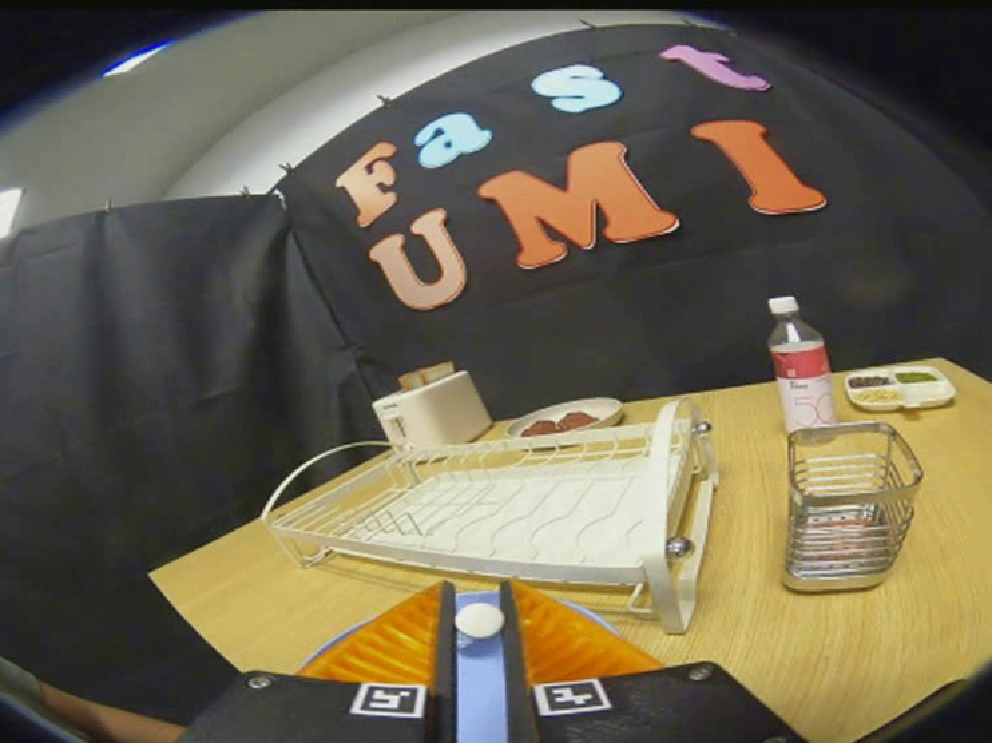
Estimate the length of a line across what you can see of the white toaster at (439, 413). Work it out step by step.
Real size ≈ 19.2 cm
Edges: (385, 432), (481, 400)
Apparent size = √((481 - 385)² + (432 - 400)²) = 101 px
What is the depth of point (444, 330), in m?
0.951
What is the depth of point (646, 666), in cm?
8.4
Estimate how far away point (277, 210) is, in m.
1.069
